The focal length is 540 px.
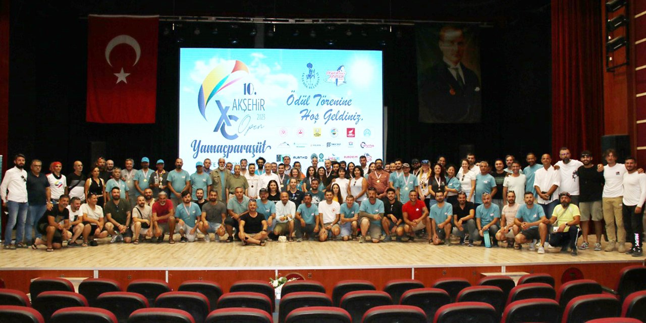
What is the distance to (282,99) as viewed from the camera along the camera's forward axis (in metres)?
12.5

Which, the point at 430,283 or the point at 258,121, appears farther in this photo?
the point at 258,121

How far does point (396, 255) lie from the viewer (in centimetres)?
772

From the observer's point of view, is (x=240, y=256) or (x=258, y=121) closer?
(x=240, y=256)

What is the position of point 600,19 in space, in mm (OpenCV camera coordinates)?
(5051, -2588, 9875)

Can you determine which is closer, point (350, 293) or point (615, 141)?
point (350, 293)

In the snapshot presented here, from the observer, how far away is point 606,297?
3283 mm

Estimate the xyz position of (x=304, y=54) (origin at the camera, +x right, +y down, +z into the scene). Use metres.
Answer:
(-0.44, -2.51, 12.66)

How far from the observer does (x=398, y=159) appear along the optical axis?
1008cm

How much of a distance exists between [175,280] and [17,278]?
1927 millimetres

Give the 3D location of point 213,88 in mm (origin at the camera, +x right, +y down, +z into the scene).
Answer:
(-2509, -1678, 12391)

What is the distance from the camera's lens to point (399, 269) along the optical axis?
22.2 ft

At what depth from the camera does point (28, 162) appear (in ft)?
34.9

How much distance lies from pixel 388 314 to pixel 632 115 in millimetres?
7222

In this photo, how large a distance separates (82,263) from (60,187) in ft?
8.80

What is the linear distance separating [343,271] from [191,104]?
23.3ft

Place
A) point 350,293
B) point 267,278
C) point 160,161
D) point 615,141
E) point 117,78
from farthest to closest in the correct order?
point 117,78 > point 160,161 > point 615,141 > point 267,278 > point 350,293

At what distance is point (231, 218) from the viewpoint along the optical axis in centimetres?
930

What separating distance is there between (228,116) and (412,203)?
5074 mm

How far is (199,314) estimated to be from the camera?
11.3ft

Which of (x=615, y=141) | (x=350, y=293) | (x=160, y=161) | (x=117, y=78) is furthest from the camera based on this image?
(x=117, y=78)

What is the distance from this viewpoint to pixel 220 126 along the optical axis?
40.4ft

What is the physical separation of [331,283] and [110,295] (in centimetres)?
364
